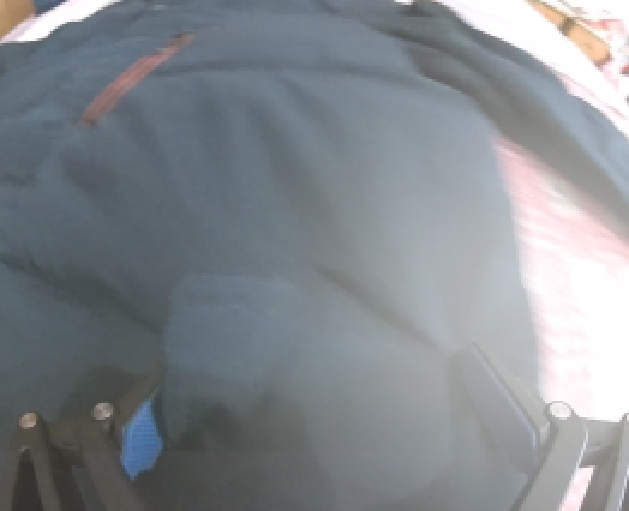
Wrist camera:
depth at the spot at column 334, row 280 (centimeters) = 12.0
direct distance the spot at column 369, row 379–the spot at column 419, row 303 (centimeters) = 3.4
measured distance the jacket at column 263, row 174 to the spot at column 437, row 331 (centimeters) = 9.7
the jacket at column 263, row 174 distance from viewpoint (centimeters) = 13.3
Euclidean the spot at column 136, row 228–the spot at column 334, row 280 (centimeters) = 9.0
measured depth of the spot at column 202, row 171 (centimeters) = 13.3
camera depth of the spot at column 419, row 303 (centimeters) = 11.1
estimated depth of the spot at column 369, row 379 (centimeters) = 10.2
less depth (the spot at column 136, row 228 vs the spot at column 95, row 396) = spot at column 95, row 396
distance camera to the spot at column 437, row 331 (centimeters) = 10.9
